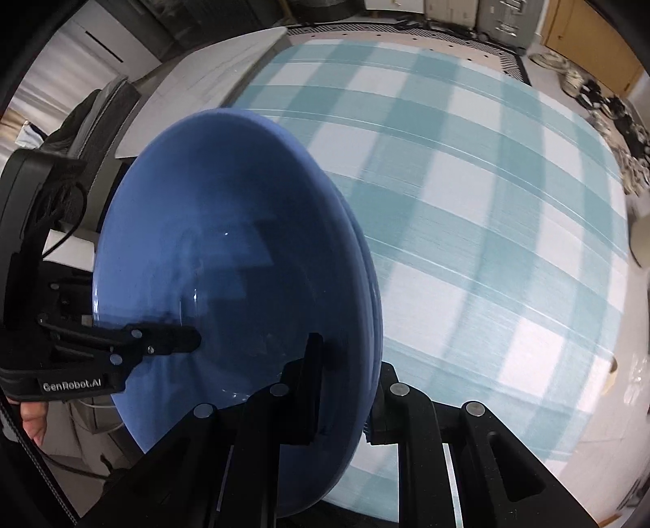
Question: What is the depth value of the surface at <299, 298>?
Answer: 5.5 inches.

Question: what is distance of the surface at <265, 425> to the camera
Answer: 2.2 inches.

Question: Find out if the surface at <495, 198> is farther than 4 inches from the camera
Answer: Yes.

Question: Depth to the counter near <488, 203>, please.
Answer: 10.0 inches.

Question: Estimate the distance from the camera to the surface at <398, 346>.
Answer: 10.1 inches.

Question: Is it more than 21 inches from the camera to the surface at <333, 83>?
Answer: No.

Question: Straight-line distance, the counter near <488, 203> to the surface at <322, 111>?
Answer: 10.5 inches.

